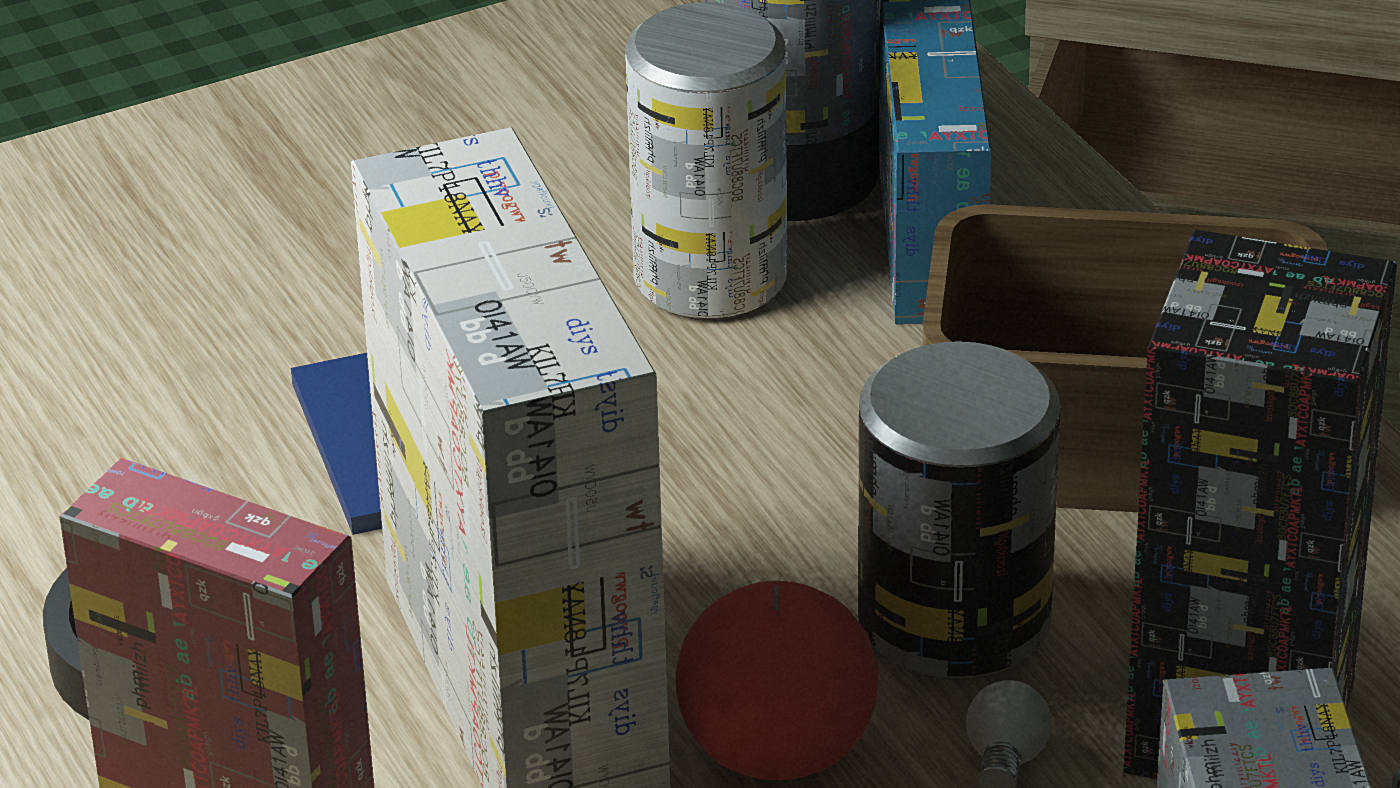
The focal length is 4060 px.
Q: How far is the can at (x=957, y=509) from pixel (x=489, y=718)? Use m. Round it. Number only.
A: 0.2
Q: Estimate the camera's range to the can at (x=957, y=509). Use m. Round it. Number only.
A: 1.5
Q: What's the depth of pixel (x=1359, y=758) in this frame? Use m. Round it. Number only.
A: 1.3
Q: Give me the range from the camera to the box at (x=1255, y=469). Use m. Round it. Number only.
A: 1.4
Q: In three-dimensional space, how far apart are the box at (x=1255, y=469) and pixel (x=1359, y=758)? Use m. Round it. Number only.
A: 0.1
Q: I'm trying to figure out if pixel (x=1103, y=42) or pixel (x=1195, y=713) is closer to the camera. Which?
A: pixel (x=1195, y=713)
Q: Ranking pixel (x=489, y=718) and pixel (x=132, y=235) by distance from the camera, which comes out farther?
A: pixel (x=132, y=235)
